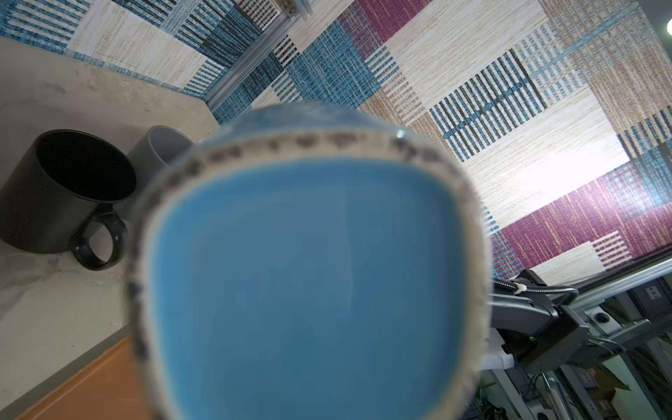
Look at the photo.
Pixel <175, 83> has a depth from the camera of 61.7 centimetres.
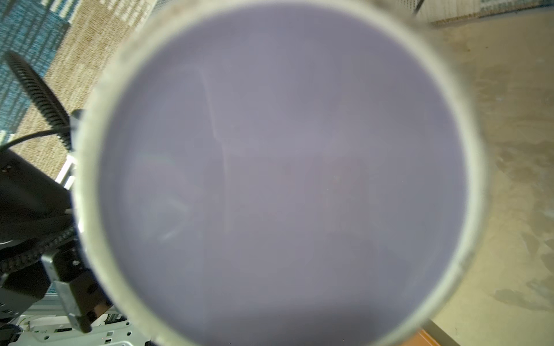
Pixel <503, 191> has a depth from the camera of 22.3 centimetres.
